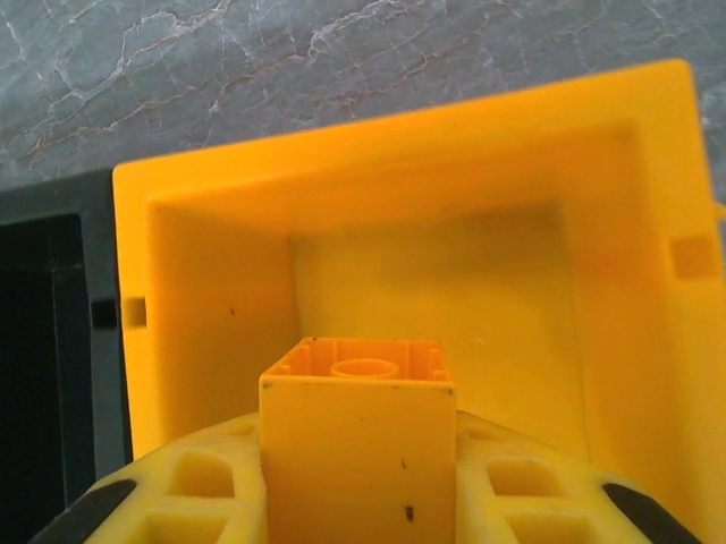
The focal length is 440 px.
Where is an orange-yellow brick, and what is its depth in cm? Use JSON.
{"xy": [357, 448], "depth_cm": 6.2}
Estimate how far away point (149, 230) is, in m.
0.100
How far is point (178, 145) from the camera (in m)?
0.192
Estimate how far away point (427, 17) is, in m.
0.166
